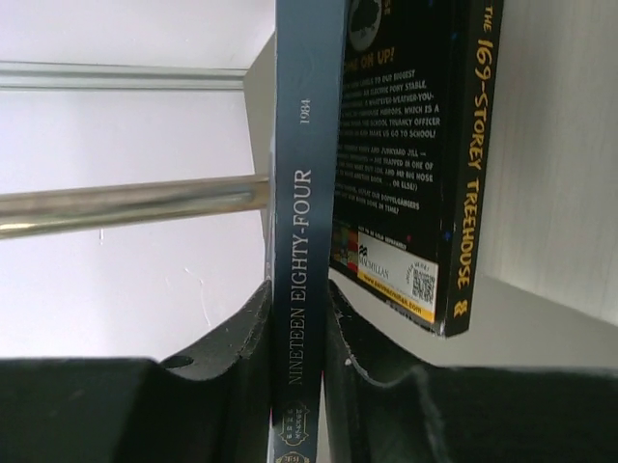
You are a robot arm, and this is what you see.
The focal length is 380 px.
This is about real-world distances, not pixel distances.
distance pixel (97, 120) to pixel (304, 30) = 61 cm
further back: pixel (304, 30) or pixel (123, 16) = Pixel (123, 16)
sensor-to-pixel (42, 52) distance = 51 cm
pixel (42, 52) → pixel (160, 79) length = 16 cm
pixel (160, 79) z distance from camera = 61 cm
